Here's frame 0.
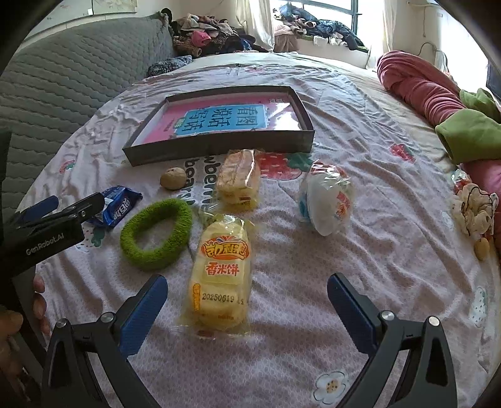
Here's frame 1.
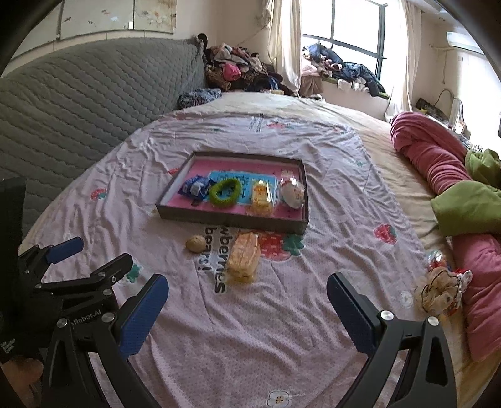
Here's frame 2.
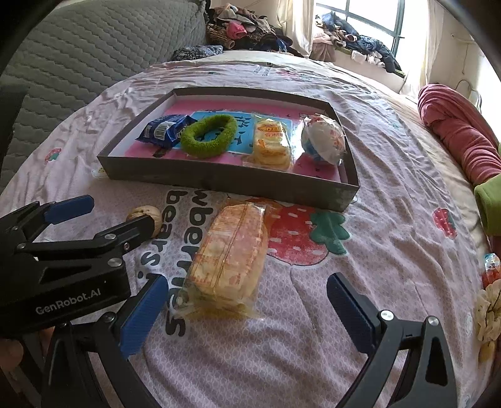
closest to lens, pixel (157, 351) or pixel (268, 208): pixel (157, 351)
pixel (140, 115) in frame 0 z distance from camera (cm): 38.8
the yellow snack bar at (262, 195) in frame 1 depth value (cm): 37.3
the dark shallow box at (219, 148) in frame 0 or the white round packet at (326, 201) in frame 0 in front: white round packet
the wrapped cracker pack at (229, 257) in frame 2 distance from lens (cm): 11.5
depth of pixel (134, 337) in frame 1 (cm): 6.4
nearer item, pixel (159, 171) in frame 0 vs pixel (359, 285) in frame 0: pixel (359, 285) in frame 0
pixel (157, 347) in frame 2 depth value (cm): 9.5
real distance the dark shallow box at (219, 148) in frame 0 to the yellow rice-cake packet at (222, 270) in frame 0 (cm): 19.1
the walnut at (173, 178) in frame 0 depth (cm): 22.0
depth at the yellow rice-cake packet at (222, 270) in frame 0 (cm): 12.5
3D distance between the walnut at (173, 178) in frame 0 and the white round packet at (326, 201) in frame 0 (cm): 17.6
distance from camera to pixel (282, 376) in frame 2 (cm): 8.8
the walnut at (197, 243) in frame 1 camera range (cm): 31.2
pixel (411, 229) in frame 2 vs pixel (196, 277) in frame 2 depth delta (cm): 5.4
